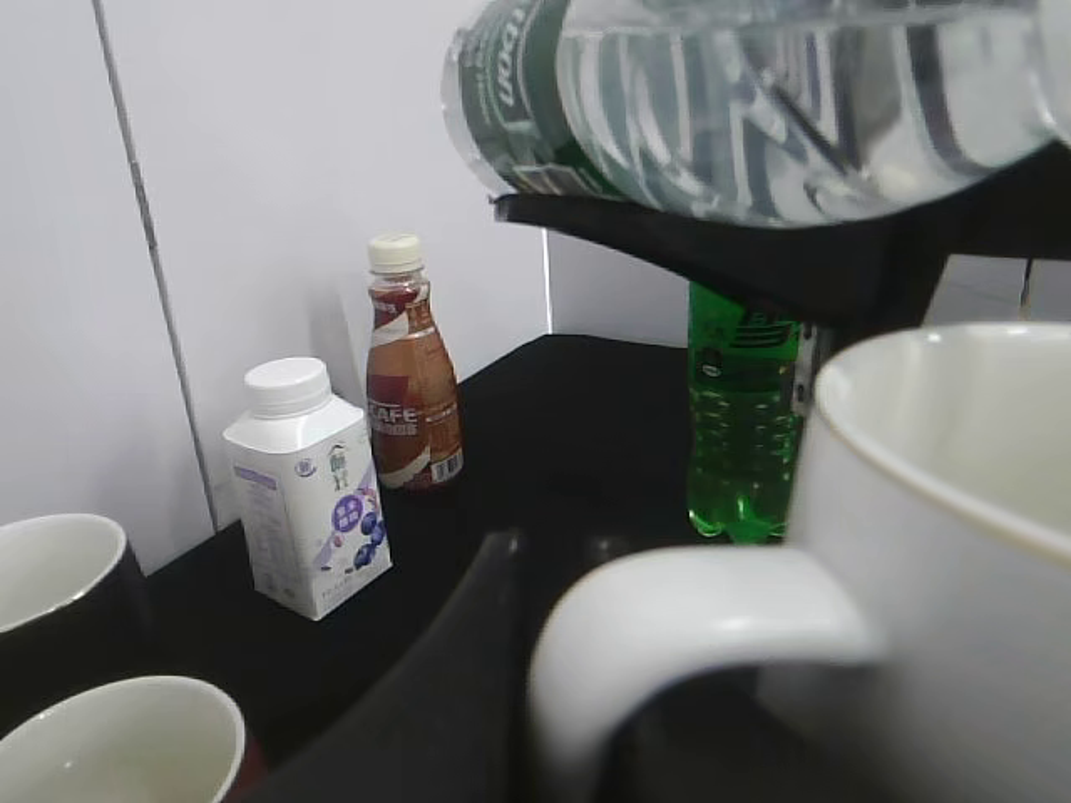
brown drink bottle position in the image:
(414, 367)
